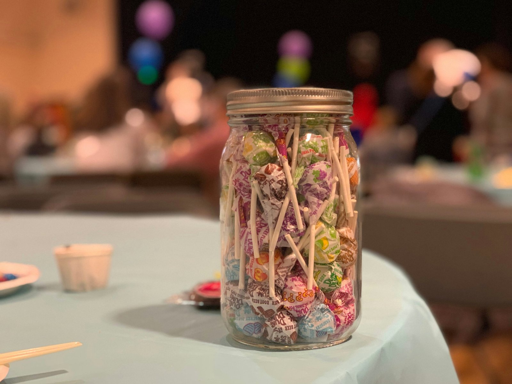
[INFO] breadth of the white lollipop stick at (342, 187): 0.004m.
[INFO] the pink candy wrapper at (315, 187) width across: 0.023m.
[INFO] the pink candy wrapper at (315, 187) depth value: 0.606m.
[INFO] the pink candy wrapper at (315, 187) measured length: 0.043m.
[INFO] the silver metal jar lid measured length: 0.089m.
